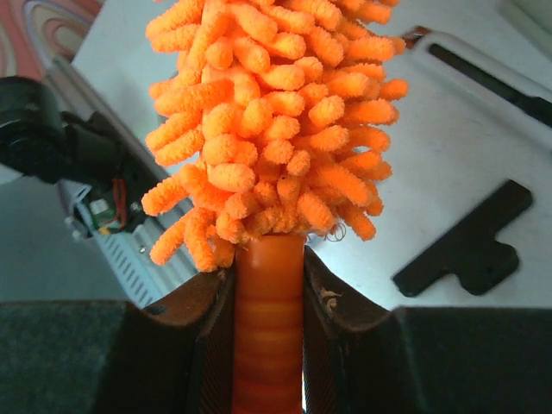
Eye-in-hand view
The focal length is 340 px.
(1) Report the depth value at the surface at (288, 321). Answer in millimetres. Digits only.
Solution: 104
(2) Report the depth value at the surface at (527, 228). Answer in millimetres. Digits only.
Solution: 210
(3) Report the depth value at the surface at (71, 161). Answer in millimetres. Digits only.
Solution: 358
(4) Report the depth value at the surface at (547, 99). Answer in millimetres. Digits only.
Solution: 210
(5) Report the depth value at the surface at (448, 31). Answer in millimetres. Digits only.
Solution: 256
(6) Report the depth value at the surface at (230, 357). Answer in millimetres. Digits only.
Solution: 100
